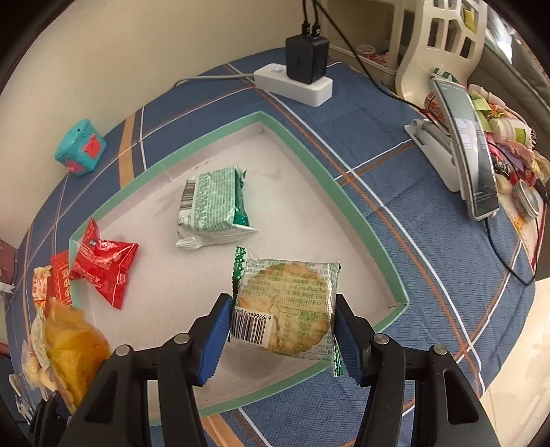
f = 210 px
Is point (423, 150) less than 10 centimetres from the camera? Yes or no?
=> no
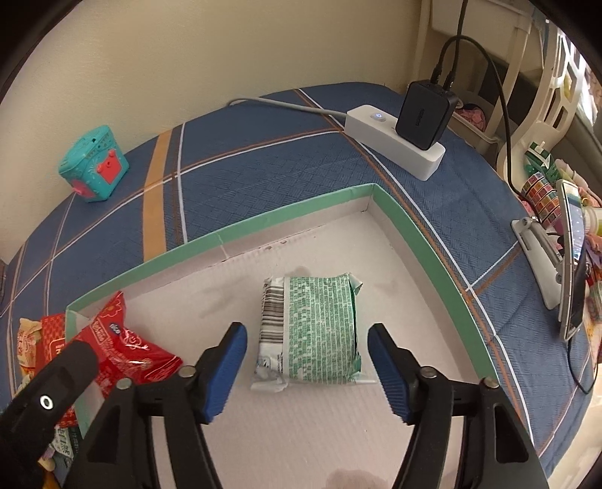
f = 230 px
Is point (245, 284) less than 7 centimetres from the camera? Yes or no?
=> no
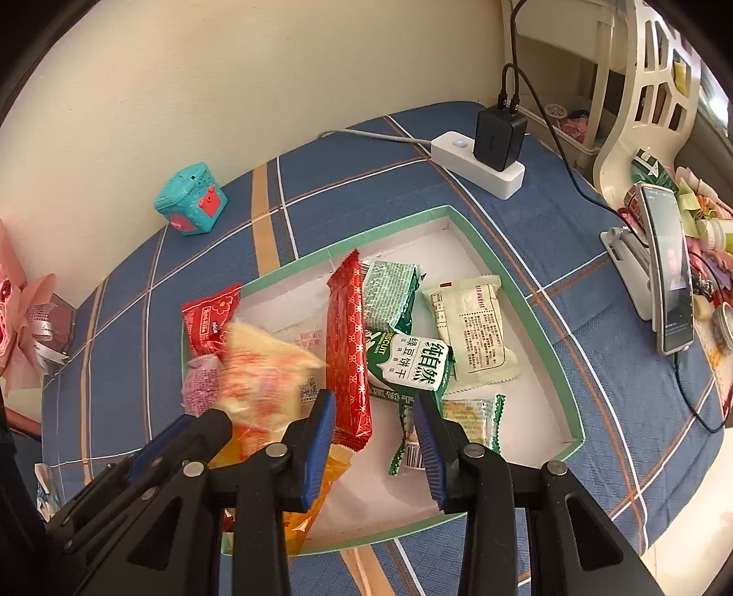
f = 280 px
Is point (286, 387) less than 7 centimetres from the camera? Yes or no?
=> no
